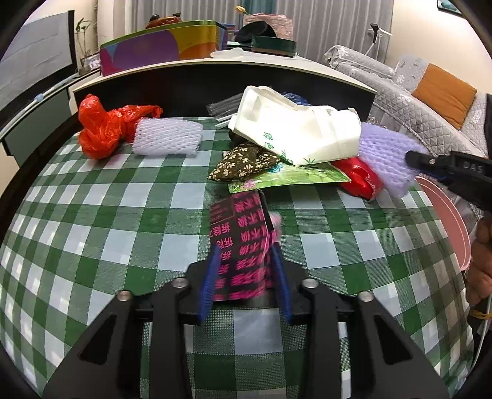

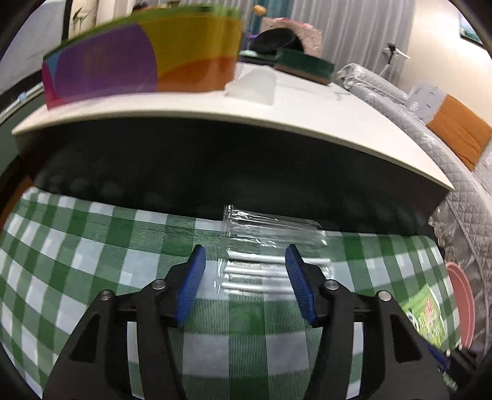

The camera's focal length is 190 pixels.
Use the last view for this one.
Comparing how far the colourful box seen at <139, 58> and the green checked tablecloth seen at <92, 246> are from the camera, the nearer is the colourful box.
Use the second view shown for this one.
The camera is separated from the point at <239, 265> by 14.3 cm.
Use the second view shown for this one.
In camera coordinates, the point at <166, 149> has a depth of 11.6 cm.
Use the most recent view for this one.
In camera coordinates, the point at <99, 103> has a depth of 10.3 cm.
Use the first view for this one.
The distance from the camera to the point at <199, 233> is 14.9 cm.
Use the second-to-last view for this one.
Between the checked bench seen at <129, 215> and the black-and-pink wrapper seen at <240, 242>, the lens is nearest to the black-and-pink wrapper.
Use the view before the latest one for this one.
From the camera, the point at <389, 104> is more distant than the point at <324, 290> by 60.1 cm.
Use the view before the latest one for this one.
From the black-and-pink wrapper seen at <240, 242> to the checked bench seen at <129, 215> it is 11.2 cm.
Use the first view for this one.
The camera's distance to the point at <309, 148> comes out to 18.3 cm.
